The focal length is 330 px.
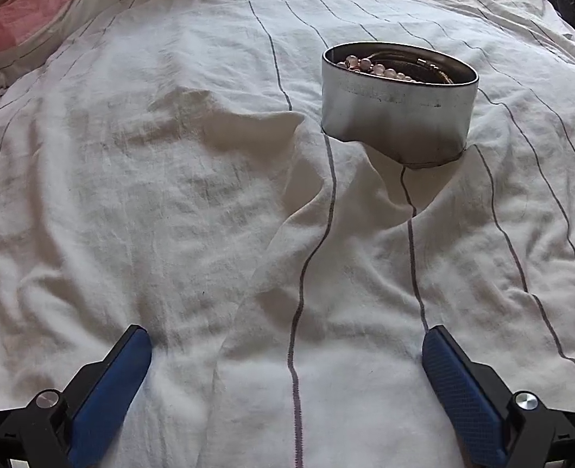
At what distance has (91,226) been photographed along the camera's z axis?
0.445ft

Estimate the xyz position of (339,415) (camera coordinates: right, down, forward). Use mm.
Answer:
(15, 51, 85)

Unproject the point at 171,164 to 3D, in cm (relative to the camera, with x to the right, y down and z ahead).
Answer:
(-5.8, -3.5, 15.9)

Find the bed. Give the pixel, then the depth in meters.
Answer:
(125,219), 0.138 meters

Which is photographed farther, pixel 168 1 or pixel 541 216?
pixel 168 1

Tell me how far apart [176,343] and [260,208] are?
0.065 metres

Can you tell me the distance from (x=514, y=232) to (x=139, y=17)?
1.975 feet

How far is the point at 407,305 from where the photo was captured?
0.388 ft

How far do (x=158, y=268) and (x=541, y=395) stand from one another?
15.1 centimetres

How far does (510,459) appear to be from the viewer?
0.044 meters

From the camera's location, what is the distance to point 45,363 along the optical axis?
88mm

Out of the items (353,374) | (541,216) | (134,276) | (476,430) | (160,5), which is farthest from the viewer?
(160,5)

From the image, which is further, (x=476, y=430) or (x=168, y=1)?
(x=168, y=1)

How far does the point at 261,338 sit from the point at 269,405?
0.069ft

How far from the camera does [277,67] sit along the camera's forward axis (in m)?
0.250

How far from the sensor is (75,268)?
0.119 m

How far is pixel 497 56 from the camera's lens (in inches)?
10.53

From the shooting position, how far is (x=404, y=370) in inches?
4.01
